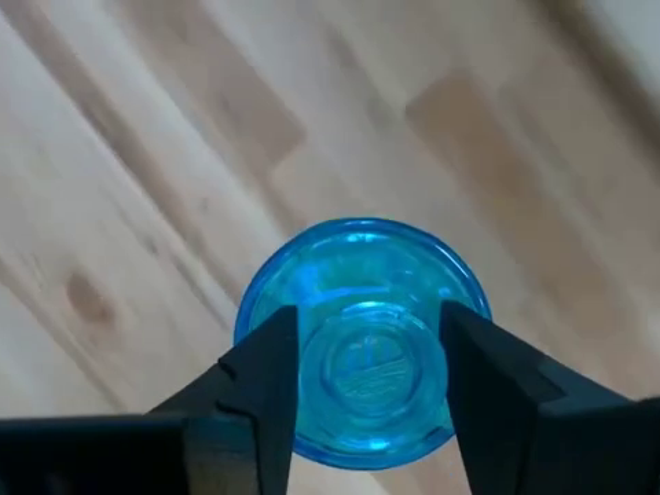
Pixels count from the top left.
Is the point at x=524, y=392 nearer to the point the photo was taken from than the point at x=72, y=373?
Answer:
Yes
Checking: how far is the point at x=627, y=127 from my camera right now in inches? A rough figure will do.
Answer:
9 inches
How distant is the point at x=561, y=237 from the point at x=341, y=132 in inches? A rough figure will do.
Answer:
5 inches
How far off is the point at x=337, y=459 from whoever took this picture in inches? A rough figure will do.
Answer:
4 inches
